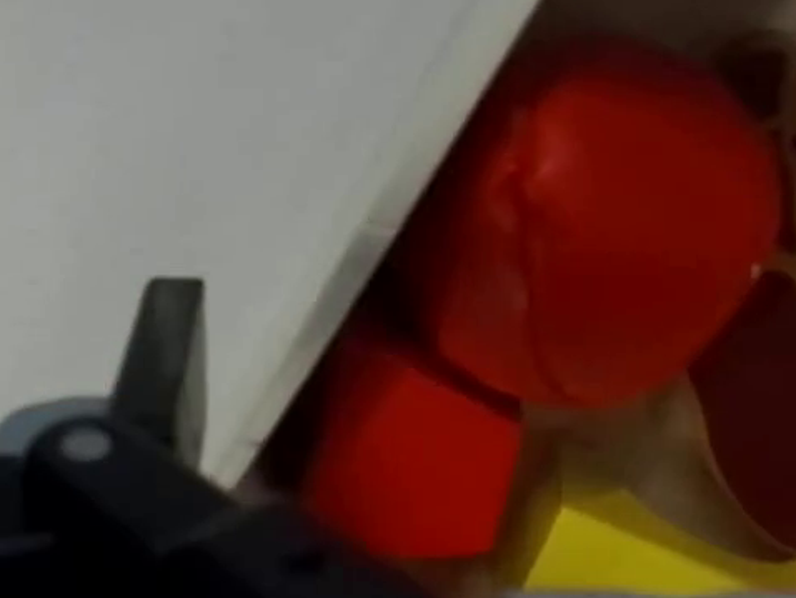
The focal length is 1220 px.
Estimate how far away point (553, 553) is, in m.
0.208
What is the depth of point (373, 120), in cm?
22.8
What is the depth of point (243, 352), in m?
0.244
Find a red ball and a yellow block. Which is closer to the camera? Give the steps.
Red ball: pixel (590, 234), depth: about 17.4 cm
Yellow block: pixel (590, 542), depth: about 20.9 cm
Comparison: 17.4 < 20.9
Answer: red ball
